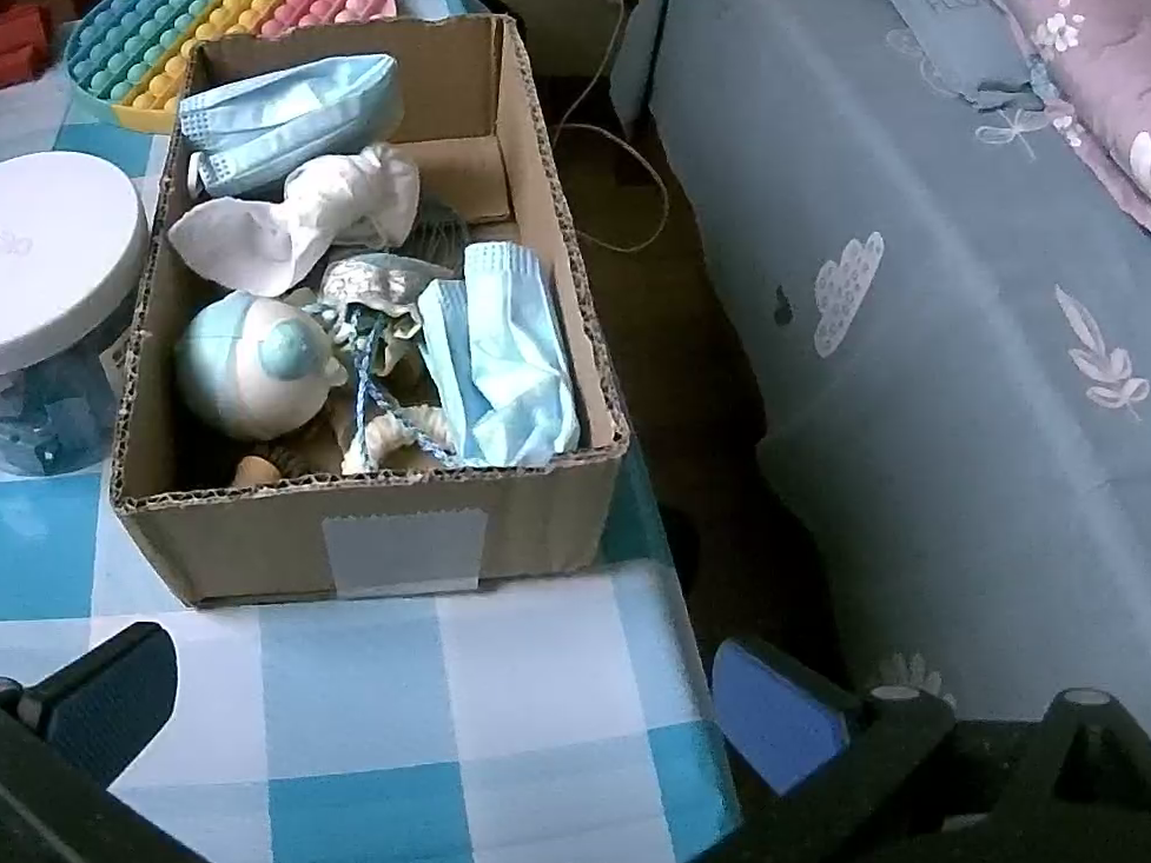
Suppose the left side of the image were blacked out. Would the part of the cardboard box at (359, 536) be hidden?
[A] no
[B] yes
[B]

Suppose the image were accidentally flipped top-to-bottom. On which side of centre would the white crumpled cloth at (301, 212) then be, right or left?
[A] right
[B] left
[B]

